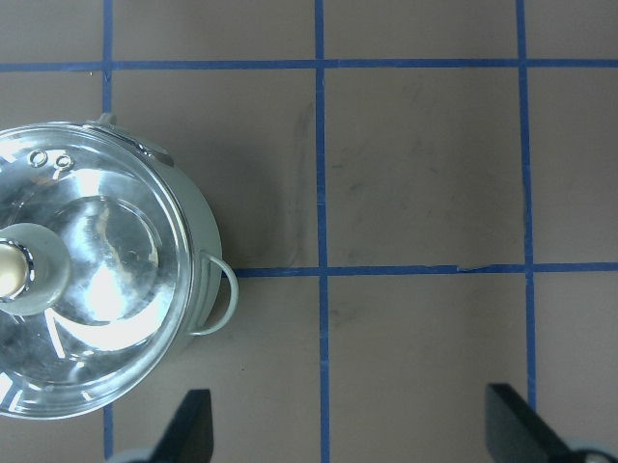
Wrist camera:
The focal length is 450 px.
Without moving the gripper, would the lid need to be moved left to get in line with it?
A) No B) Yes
A
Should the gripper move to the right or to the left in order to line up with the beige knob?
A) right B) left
B
